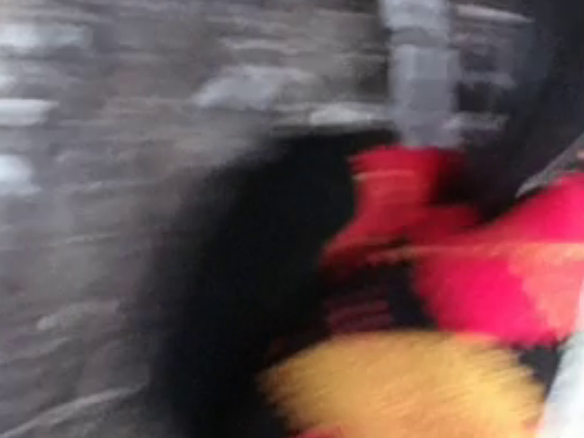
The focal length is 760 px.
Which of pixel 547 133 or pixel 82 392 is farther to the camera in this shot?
pixel 82 392

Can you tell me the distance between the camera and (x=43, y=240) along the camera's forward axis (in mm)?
141

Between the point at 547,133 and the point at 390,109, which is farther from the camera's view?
the point at 390,109

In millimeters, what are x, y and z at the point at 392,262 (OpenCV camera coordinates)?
(17, 8, 131)

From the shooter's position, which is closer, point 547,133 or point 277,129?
point 547,133

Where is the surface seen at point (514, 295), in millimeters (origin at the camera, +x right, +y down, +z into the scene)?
(36, 13, 121)

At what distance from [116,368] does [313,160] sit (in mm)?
56

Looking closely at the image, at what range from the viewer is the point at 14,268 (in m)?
0.140

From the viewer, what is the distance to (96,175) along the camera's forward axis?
0.144 metres

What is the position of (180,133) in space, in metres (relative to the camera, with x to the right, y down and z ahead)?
(-0.022, -0.016, 0.147)

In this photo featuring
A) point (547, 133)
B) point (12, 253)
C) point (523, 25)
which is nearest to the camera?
point (547, 133)

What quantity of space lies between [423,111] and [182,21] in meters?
0.053

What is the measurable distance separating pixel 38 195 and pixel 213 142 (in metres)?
0.036

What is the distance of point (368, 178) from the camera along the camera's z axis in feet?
0.464

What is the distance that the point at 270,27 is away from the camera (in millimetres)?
151

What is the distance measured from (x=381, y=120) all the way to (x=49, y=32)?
7.0 cm

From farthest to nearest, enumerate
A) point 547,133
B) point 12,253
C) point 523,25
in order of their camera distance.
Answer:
1. point 523,25
2. point 12,253
3. point 547,133

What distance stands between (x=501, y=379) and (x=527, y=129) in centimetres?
4.3

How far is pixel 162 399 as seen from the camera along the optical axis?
14.4cm

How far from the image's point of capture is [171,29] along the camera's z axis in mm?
147

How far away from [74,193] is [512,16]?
102mm

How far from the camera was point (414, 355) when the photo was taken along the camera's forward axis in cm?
12.1

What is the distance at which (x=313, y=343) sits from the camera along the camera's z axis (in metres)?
0.130
